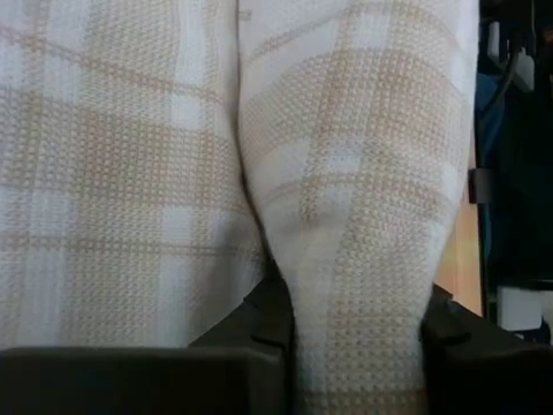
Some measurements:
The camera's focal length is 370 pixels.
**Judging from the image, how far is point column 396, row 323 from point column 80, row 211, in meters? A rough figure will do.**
0.08 m.

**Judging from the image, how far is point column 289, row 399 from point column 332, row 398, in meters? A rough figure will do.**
0.01 m.

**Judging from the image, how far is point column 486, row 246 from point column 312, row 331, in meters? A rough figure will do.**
0.26 m.

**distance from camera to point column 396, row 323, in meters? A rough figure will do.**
0.07 m.

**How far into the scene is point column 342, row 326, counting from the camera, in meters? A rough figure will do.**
0.07 m.

